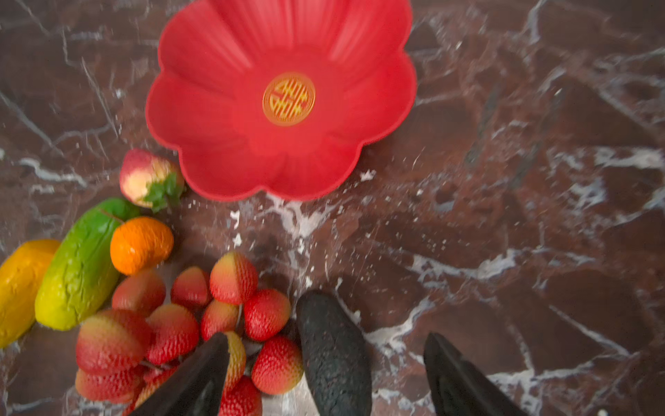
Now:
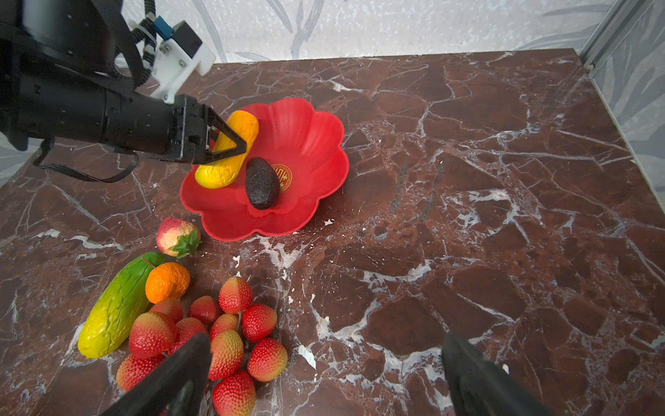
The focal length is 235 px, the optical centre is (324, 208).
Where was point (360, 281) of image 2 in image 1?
[407, 269]
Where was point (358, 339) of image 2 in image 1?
[399, 347]
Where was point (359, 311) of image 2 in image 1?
[403, 310]
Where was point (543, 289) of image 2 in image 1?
out of view
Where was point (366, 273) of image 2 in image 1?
[417, 258]
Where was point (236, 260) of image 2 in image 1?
[235, 217]
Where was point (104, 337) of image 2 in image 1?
[66, 311]
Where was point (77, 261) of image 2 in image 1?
[32, 194]
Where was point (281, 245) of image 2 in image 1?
[296, 204]
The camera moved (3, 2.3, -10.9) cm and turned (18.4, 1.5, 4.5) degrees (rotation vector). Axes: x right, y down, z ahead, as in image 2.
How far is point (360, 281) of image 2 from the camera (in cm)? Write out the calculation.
Match in image 1: (407, 269)
Lens distortion: small
Corrected for the turn = (407, 269) rotated by (-18.4, -1.5, -4.5) degrees = (420, 351)
Shift in y = 351 - 281 = 70 px
Pixels from centre = 351 - 208 = 143 px
Depth = (focal length · move down - pixels from centre · move ahead) / shift = (235 · 2.3 - 143 · (-10.9)) / 70 = (540.5 - (-1558.7)) / 70 = 2099.2 / 70 = 30.0 cm
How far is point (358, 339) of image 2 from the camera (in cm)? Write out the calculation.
Match in image 1: (399, 347)
Lens distortion: small, but non-square pixels can throw off triangulation
Depth by eye ≈ 26.4 cm
